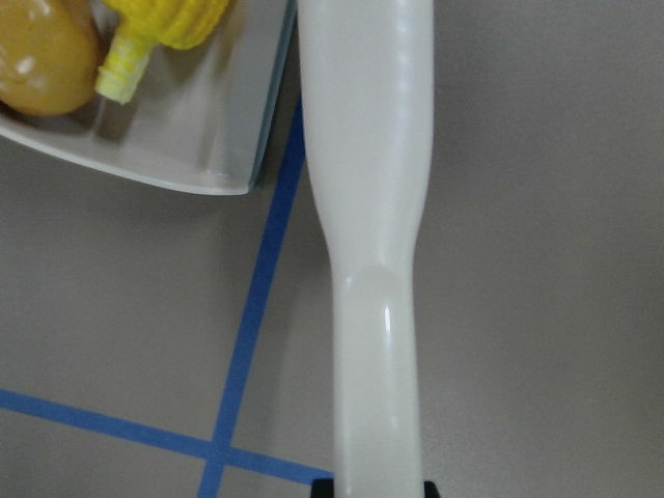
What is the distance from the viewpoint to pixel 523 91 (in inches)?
8.88

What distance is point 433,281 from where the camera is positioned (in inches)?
9.33

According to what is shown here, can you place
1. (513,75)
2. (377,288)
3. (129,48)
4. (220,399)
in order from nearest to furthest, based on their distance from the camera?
(377,288) → (129,48) → (513,75) → (220,399)

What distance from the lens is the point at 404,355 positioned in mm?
129

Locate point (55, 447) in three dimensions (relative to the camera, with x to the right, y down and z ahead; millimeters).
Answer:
(-145, 105, 250)

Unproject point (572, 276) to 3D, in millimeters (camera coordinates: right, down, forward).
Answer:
(117, 14, 235)

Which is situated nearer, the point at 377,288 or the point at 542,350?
the point at 377,288

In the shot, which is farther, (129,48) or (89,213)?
(89,213)

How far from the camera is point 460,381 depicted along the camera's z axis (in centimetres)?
24.2

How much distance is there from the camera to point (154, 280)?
0.784ft

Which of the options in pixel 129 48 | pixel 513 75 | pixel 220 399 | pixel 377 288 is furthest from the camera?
pixel 220 399

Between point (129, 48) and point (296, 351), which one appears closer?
point (129, 48)

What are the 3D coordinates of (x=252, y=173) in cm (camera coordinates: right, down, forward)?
(-3.9, -3.5, 23.0)

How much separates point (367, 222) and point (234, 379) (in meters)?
0.148

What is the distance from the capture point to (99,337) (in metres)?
0.243

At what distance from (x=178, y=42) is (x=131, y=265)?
4.27 inches

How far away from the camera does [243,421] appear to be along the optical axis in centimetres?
24.7

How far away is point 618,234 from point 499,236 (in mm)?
58

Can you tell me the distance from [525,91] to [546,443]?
0.176 meters

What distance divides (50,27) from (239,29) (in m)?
0.078

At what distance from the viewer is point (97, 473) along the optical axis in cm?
25.1

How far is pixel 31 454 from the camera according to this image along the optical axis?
25.0cm

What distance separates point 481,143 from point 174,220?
0.502ft
